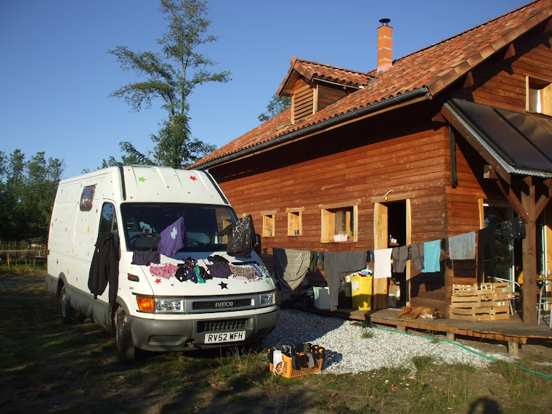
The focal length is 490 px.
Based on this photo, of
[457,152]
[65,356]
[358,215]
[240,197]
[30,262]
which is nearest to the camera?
[65,356]

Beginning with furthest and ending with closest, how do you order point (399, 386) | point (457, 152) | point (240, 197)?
point (240, 197) → point (457, 152) → point (399, 386)

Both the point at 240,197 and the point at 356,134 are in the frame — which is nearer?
the point at 356,134

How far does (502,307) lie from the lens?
8766mm

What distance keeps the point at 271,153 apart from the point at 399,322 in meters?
7.44

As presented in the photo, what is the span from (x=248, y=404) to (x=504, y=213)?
7.70 metres

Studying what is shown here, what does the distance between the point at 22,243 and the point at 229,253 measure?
29429 millimetres

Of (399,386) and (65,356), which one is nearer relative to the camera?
(399,386)

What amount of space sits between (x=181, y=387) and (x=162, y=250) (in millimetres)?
1870

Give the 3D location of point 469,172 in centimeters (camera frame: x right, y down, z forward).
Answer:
(388, -69, 984)

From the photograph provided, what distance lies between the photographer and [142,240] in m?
6.99

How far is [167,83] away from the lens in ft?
92.8

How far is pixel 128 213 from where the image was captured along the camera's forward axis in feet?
23.5

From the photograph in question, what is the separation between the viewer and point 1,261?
1069 inches

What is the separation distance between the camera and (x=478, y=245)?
9094 millimetres

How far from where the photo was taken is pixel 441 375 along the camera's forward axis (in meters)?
6.41

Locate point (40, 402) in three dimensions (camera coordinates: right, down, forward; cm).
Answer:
(-249, 207, 519)

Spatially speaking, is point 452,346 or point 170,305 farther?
point 452,346

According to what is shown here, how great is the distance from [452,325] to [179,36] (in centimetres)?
2582

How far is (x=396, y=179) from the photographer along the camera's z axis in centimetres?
1059

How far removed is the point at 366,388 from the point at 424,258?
3.64 metres

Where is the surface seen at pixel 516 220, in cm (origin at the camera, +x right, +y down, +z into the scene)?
(390, 22, 795)

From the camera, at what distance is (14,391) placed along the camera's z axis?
5.55 meters
